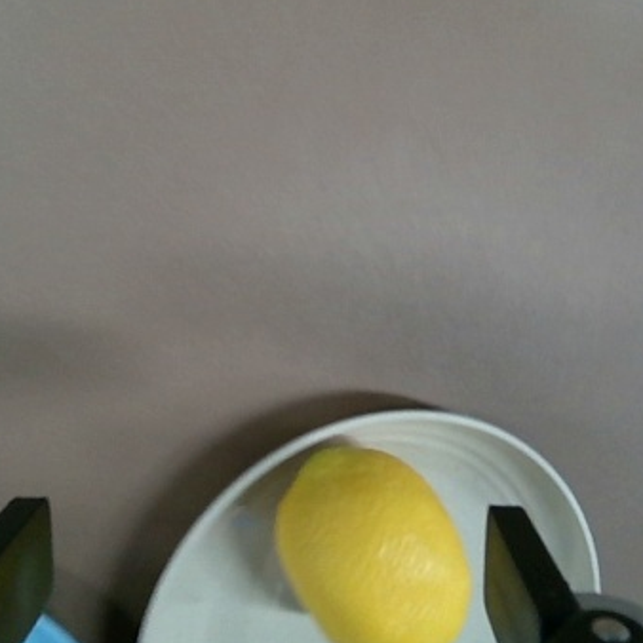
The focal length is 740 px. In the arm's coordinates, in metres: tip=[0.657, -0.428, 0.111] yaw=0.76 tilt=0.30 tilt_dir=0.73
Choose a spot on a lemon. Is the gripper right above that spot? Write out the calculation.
Lemon: at (371, 552)
Spot straight below the gripper: (196, 399)
Error right in the picture ~ 0.045 m
Error up in the picture ~ -0.037 m
Picture right, in the arm's axes = (cos(yaw), sin(yaw)) = (cos(0.76), sin(0.76)) = (0.725, 0.689)
Picture up, in the arm's axes = (-sin(yaw), cos(yaw)) = (-0.689, 0.725)
Move = error right * picture right + error up * picture up = 0.045 * (0.725, 0.689) + (-0.037) * (-0.689, 0.725) = (0.058, 0.004) m
New position = tip + move = (0.657, -0.428) + (0.058, 0.004) = (0.715, -0.424) m
Length of the move = sqrt(0.058**2 + 0.004**2) = 0.058 m
Lined up (within 0.02 m)? 0.058 >= 0.02, so no
